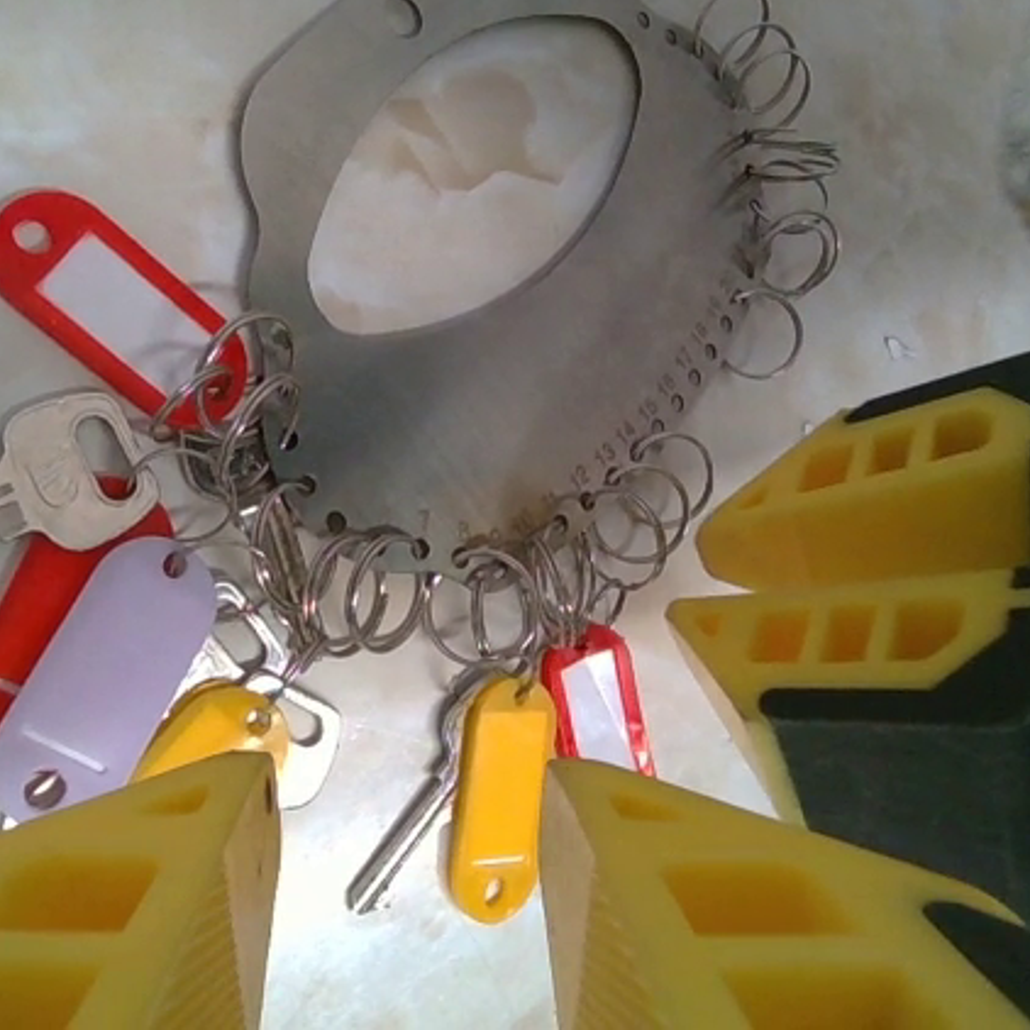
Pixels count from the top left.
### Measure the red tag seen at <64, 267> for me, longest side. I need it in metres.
About 0.040 metres.

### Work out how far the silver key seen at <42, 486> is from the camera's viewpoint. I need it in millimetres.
About 154 millimetres.

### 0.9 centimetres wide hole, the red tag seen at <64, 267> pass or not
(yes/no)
No.

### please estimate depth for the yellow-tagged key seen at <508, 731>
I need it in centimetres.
About 19.4 centimetres.

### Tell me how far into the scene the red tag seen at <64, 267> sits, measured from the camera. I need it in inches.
About 6.3 inches.

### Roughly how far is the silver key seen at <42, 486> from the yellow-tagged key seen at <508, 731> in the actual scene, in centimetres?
About 10.2 centimetres.

